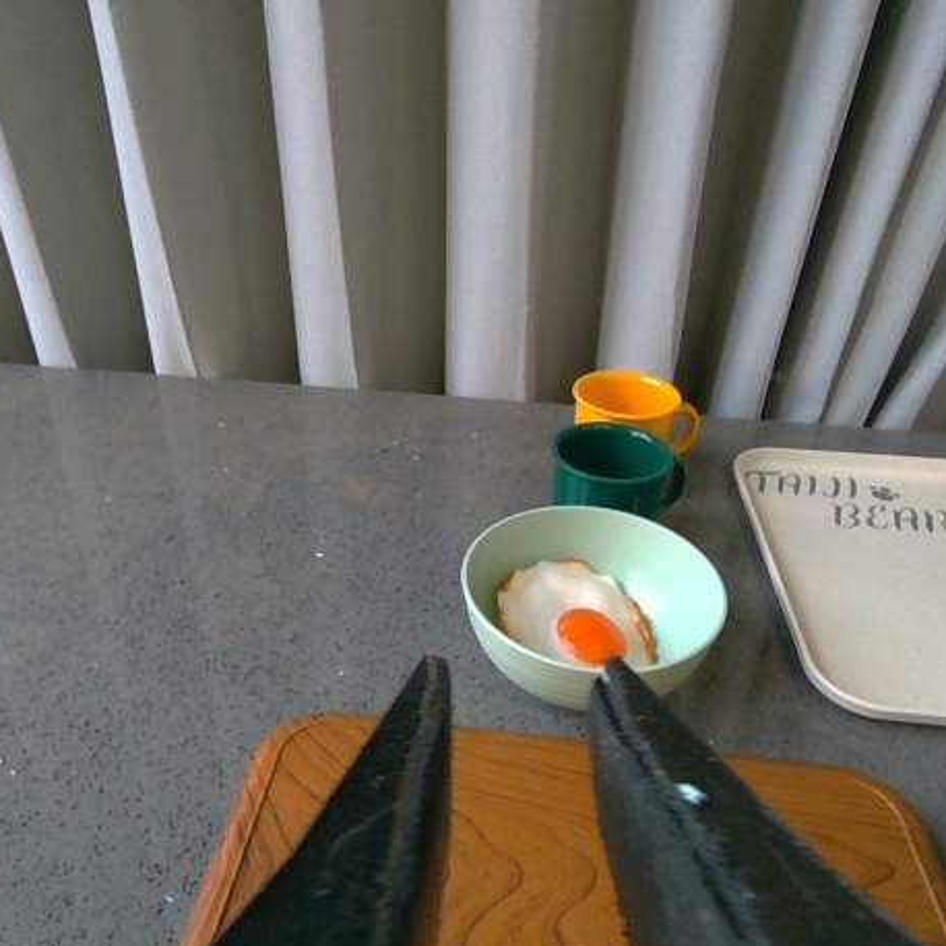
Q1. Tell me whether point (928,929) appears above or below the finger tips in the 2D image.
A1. below

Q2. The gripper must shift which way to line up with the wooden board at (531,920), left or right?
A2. right

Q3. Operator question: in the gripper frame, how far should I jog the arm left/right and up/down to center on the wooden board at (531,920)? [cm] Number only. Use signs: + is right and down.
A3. (2.5, 21.5)

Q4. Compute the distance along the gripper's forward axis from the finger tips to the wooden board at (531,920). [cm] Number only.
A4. 10.9

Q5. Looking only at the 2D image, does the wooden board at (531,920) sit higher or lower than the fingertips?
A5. lower

